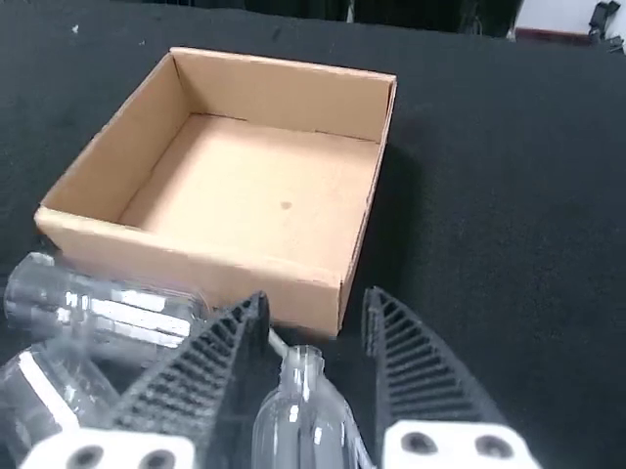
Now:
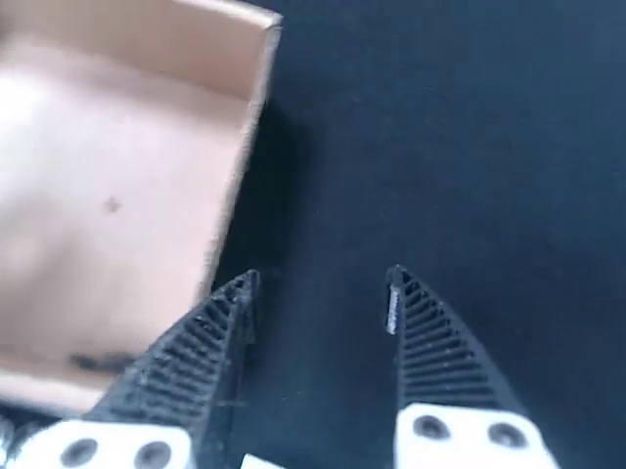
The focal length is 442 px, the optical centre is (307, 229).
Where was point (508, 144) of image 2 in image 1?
[585, 208]
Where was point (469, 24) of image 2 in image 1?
[529, 114]
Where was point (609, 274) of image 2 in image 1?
out of view
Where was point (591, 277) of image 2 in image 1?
out of view
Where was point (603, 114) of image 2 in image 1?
out of view
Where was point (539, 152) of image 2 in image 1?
[618, 213]
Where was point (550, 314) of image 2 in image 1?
out of view
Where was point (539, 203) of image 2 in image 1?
out of view
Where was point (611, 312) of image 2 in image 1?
out of view
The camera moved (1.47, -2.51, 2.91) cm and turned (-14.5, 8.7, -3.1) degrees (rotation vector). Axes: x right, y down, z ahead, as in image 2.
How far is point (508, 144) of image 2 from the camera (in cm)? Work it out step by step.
Match in image 1: (585, 208)
Lens distortion: small
With the camera's turn undone = (585, 208) rotated by (14.5, -8.7, 3.1) degrees = (511, 111)
Disparity in y = 111 − 144 = -33 px
Pixels from centre = 111 − 229 = -118 px
Depth = (focal length × move down − pixels from centre × move ahead) ÷ disparity = (442 × (-2.51) − (-118) × 2.91) ÷ (-33) = (-1109.42 − (-343.38)) ÷ (-33) = -766.04 ÷ (-33) = 23.2 cm
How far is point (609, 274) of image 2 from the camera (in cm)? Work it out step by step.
Match in image 1: out of view, so can't triangulate
Depth by eye ≈ 21.4 cm
